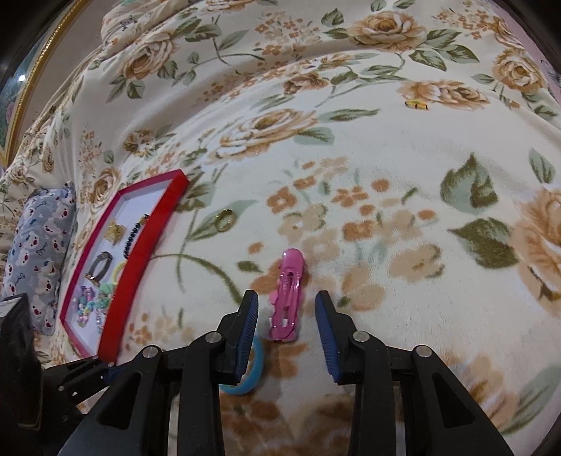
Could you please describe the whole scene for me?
A black two-fingered gripper reaches over a cream fabric covered in a floral pattern, with a slim pink item and a blue ring-shaped item near its fingers. To the left is a red-rimmed tray holding several small items, including round bands. A patterned blue-and-white fabric item lies at the far left edge.
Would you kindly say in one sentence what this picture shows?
The picture shows a black gripper over a floral fabric with a few small colourful items on it and a tray of small items to the left.
what is distance of the point located at (286, 301) to the camera
[centimetres] Leave out the unit.
12.6
distance camera the tray located at (140, 259)
[centimetres] Leave out the unit.
21.1
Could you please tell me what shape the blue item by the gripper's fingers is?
Round, like a ring
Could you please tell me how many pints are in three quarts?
Six pints
